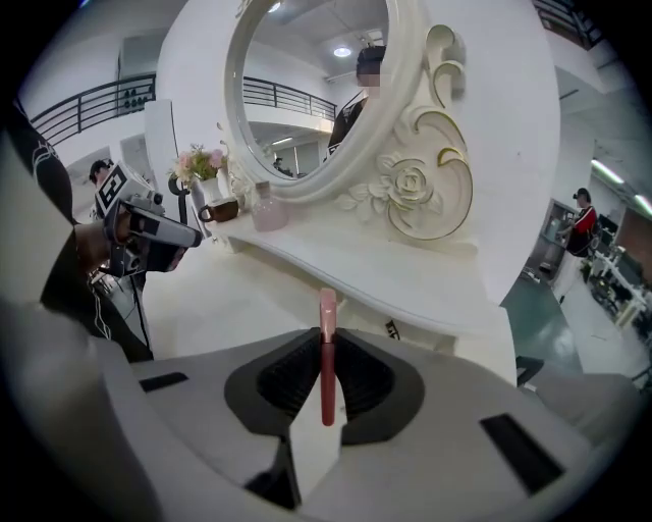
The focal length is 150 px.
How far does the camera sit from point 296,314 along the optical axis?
0.248 m

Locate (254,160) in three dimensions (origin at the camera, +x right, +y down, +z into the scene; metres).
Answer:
(-0.206, -0.265, 0.364)

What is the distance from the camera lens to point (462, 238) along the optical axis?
17.4 cm

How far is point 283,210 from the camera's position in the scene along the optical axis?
0.334 meters

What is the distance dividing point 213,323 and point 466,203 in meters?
0.437

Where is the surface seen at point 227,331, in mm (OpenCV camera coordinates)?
(-170, 128, 218)

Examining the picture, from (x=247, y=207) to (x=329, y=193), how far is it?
343 mm

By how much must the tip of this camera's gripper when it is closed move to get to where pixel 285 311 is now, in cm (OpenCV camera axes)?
(-6.7, 4.4, 14.9)

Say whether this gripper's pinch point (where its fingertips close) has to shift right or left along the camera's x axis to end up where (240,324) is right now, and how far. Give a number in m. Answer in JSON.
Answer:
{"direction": "left", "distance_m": 0.143}

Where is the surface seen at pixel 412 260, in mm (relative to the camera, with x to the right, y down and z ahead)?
(123, 7, 209)

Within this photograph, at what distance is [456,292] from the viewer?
0.495ft

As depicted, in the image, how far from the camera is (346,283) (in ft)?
0.575

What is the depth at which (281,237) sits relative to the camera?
0.973 ft

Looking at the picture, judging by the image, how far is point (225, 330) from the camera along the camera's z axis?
0.219 m

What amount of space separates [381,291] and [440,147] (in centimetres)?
19.3

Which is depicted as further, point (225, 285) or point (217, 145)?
point (217, 145)

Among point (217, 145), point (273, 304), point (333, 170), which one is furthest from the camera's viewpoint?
point (217, 145)

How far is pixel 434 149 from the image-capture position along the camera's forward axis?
5.81 inches

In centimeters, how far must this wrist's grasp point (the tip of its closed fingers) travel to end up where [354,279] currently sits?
8.6

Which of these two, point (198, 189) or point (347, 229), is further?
point (198, 189)

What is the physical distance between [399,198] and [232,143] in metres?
0.475

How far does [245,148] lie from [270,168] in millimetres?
108

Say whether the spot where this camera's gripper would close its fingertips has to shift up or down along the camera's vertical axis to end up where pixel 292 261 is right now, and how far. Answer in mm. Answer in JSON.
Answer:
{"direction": "up", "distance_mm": 44}

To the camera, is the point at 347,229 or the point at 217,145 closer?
the point at 347,229

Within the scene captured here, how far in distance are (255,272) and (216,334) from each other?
0.560 feet

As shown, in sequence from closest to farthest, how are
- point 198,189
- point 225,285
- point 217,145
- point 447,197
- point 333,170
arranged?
1. point 447,197
2. point 333,170
3. point 225,285
4. point 217,145
5. point 198,189

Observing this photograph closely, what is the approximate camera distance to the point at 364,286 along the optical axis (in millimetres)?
170
